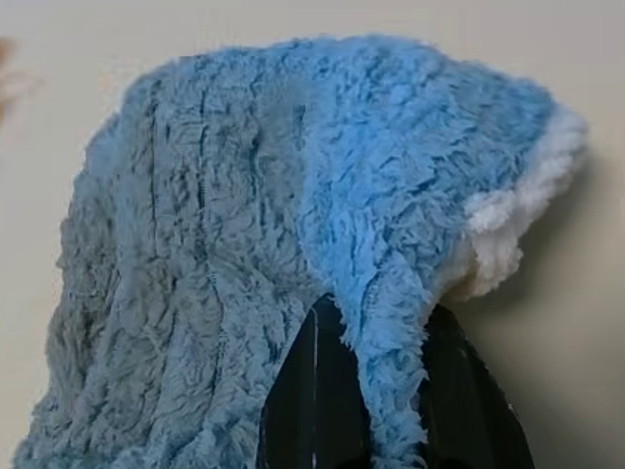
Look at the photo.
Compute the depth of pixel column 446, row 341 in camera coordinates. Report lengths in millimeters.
97 millimetres

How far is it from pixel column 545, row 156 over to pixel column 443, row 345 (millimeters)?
44 millimetres

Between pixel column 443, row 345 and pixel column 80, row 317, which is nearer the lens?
Pixel column 443, row 345

